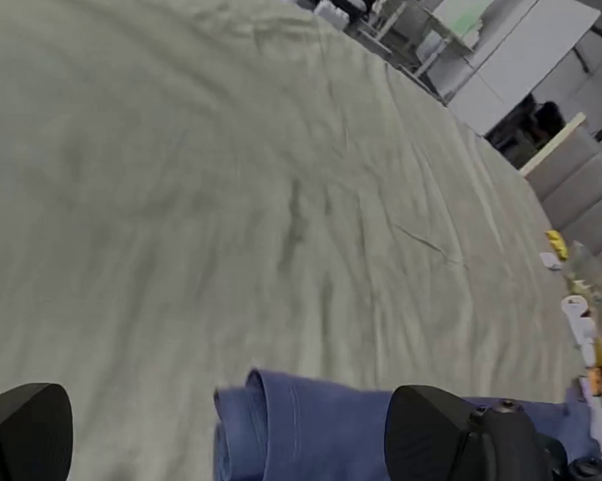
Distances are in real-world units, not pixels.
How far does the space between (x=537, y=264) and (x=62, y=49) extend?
0.992 meters

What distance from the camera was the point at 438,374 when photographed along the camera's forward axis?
31.5 cm

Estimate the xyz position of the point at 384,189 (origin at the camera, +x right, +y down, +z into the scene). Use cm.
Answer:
(10.4, -6.2, 43.2)

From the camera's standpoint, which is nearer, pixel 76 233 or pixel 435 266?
pixel 76 233

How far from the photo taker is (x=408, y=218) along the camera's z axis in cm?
43.4

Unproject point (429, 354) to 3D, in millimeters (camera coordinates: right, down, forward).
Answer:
(125, 107, 321)

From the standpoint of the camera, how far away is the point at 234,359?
7.86 inches

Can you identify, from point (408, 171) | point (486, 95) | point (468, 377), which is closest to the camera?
point (468, 377)

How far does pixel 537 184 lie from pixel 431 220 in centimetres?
110.3

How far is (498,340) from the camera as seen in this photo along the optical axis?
0.435m

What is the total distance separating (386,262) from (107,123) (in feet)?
0.920

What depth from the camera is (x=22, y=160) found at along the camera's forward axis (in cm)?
17.4

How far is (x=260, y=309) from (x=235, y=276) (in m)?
0.027

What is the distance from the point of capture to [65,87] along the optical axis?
0.223 metres

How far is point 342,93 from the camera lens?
21.39 inches

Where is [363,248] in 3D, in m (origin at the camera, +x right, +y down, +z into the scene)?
(0.059, 0.008, 0.338)

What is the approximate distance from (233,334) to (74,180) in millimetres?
141

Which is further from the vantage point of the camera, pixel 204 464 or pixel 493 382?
pixel 493 382

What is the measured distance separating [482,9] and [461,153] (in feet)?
11.221

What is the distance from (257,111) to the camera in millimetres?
358

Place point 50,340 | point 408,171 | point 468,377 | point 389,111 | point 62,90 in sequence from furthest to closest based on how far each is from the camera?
1. point 389,111
2. point 408,171
3. point 468,377
4. point 62,90
5. point 50,340

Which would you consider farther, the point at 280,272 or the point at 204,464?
the point at 280,272

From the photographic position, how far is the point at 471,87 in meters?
3.084
